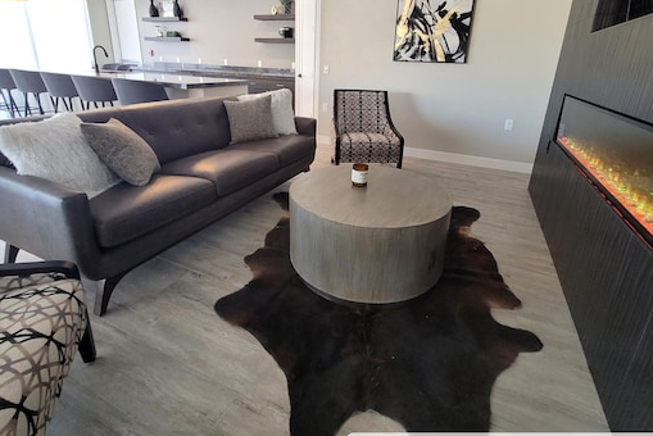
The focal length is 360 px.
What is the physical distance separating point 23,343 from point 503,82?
4583 mm

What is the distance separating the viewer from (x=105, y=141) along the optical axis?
6.68ft

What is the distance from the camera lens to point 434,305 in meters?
1.92

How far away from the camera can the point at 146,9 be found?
7.88m

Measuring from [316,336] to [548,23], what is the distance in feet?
13.3

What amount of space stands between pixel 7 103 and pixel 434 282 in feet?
26.3

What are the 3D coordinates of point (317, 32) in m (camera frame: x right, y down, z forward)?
(-0.12, -2.51, 4.76)

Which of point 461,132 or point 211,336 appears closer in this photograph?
point 211,336

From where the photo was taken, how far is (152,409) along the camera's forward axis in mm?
1354

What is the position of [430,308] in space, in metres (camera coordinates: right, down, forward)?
(0.55, 0.47, 1.90)

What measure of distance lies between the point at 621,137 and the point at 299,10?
16.2 ft

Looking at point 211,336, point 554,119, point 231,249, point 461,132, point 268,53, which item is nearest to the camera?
point 211,336

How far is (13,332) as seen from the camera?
106 cm

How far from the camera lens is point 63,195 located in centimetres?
158

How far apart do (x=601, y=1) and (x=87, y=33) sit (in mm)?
9867

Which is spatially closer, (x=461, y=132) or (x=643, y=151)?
(x=643, y=151)

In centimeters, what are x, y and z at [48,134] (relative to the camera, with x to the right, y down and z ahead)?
(-144, -44, 186)

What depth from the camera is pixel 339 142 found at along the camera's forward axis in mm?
3655

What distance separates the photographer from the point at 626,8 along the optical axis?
2.18 meters

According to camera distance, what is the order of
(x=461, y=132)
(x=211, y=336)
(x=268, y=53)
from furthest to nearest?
(x=268, y=53) → (x=461, y=132) → (x=211, y=336)

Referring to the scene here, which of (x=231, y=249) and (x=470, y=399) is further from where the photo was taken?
(x=231, y=249)

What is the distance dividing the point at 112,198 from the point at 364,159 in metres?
2.40

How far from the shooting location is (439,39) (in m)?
4.12
